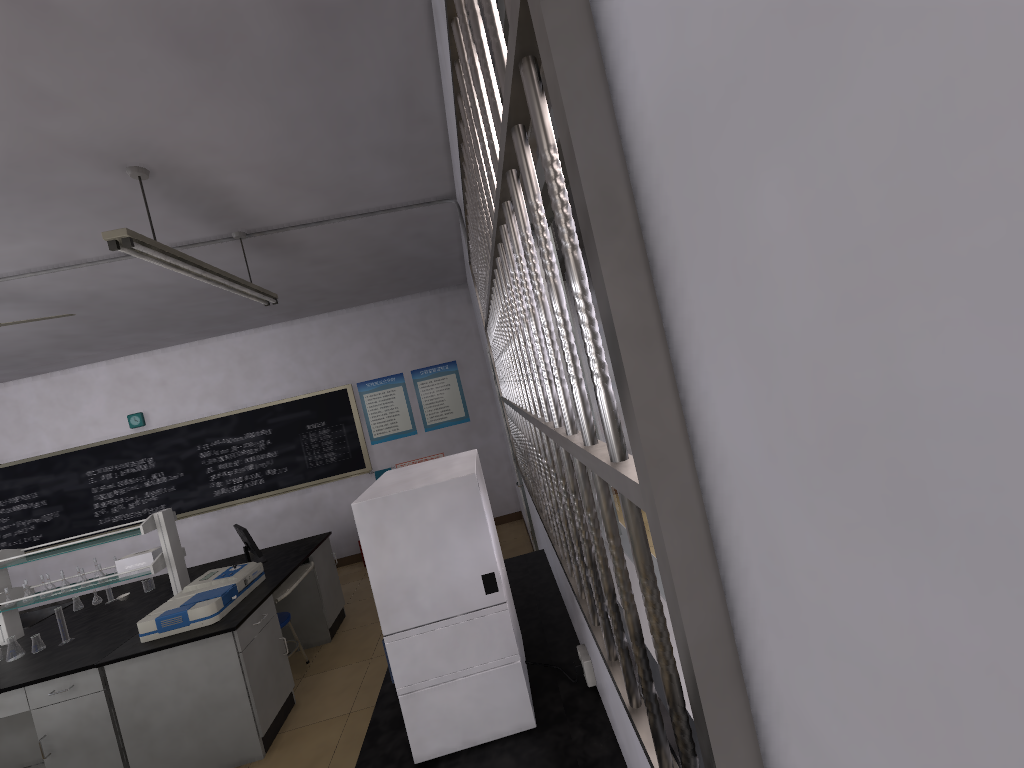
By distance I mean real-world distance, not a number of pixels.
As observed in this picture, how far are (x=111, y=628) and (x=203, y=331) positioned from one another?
10.226ft

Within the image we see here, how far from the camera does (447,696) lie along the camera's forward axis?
3.916 ft

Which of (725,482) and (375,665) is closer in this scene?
(725,482)

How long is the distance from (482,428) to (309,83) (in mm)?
4141

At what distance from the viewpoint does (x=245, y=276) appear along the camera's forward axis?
11.205 feet

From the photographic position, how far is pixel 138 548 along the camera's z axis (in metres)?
5.01

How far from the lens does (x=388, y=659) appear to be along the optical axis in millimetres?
1203

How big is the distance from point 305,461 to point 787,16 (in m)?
5.78

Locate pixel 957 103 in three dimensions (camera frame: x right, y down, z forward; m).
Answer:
(0.120, -0.076, 0.109)

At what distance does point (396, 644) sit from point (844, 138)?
55.64 inches

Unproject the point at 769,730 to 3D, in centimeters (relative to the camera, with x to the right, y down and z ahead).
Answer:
(18.2, 24.5, 28.8)

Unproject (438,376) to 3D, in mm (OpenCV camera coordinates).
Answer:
(-956, -98, 5287)

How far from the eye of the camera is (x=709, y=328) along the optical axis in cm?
24.6

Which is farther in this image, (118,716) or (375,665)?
(375,665)

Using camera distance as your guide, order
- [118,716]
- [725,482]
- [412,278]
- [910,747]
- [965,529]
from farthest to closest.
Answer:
[412,278] > [118,716] > [725,482] > [910,747] > [965,529]

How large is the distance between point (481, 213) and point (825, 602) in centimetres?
114.8

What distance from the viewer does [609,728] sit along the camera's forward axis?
3.840ft

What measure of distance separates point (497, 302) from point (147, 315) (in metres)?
4.14

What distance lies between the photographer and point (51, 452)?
4.93 meters

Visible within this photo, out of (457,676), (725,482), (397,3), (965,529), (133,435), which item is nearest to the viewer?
(965,529)

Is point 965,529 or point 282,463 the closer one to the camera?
point 965,529

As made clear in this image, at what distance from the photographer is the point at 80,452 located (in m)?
4.93

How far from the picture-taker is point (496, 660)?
3.955 ft
